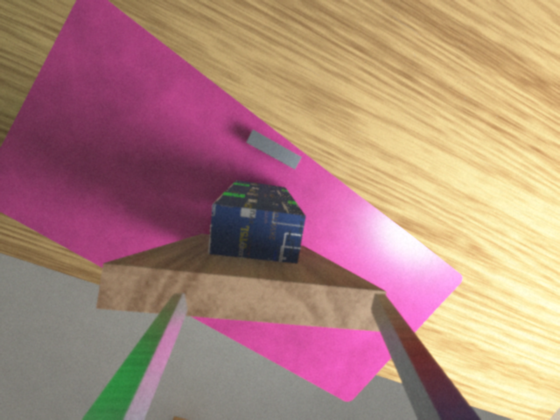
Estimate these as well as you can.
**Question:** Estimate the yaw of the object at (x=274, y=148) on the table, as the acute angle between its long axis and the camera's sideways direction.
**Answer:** around 28°

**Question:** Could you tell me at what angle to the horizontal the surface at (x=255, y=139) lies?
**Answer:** around 0°

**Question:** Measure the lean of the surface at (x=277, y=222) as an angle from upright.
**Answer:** around 90°

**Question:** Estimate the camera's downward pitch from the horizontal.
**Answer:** around 76°

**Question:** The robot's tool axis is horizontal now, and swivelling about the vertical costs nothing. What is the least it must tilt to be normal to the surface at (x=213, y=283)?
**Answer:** around 75°

